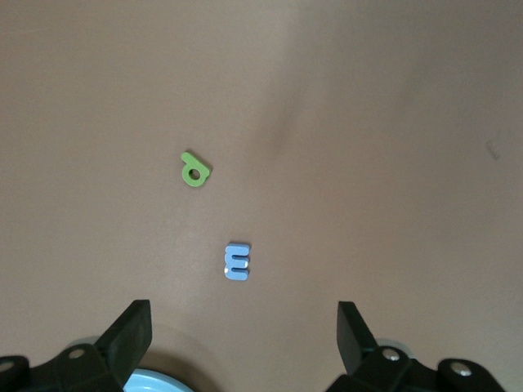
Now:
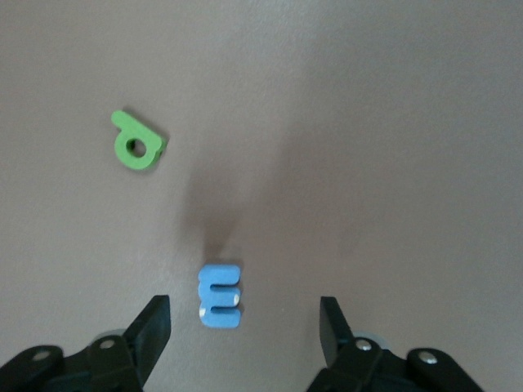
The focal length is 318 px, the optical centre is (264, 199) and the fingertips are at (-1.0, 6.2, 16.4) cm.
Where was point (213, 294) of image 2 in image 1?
[233, 260]
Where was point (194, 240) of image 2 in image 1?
[224, 228]
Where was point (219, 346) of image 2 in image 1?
[234, 291]
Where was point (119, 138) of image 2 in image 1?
[185, 168]
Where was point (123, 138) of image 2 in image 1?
[187, 168]
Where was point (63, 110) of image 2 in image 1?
[151, 149]
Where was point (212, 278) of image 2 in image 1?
[233, 251]
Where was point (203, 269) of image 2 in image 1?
[228, 245]
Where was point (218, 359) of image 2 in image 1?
[233, 299]
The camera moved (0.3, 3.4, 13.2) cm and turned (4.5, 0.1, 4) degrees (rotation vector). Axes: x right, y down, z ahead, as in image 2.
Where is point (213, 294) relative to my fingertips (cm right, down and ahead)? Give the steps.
In image 1: (233, 260)
Lens distortion: small
Corrected for the turn = (233, 260) rotated by (-4.5, -0.1, -4) degrees = (237, 288)
Shift in x = 237 - 213 = 24 px
Pixels from centre = 237 - 264 = -27 px
Depth = (focal length * move right - pixels from centre * move ahead) / shift = (318 * 0.3 - (-27) * 13.2) / 24 = (95.4 - (-356.4)) / 24 = 451.8 / 24 = 18.8 cm
Right of the camera = (x - centre x) * depth / focal length = (213 - 264) * 18.8 / 318 = -3.0 cm
Down from the camera = (y - centre y) * depth / focal length = (294 - 199) * 18.8 / 318 = 5.6 cm
Offset = (right, down, depth) - fingertips = (-3.0, 5.6, 18.8) - (-1.0, 6.2, 16.4) = (-2.0, -0.6, 2.4) cm
Between the fingers? no
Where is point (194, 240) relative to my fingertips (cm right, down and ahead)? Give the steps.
In image 1: (224, 228)
Lens distortion: small
Corrected for the turn = (224, 228) rotated by (-4.5, -0.1, -4) degrees = (226, 256)
Shift in x = 226 - 194 = 32 px
Pixels from centre = 226 - 264 = -38 px
Depth = (focal length * move right - pixels from centre * move ahead) / shift = (318 * 0.3 - (-38) * 13.2) / 32 = (95.4 - (-501.6)) / 32 = 597 / 32 = 18.7 cm
Right of the camera = (x - centre x) * depth / focal length = (194 - 264) * 18.7 / 318 = -4.1 cm
Down from the camera = (y - centre y) * depth / focal length = (240 - 199) * 18.7 / 318 = 2.4 cm
Offset = (right, down, depth) - fingertips = (-4.1, 2.4, 18.7) - (-1.0, 6.2, 16.4) = (-3.1, -3.8, 2.3) cm
Between the fingers? no
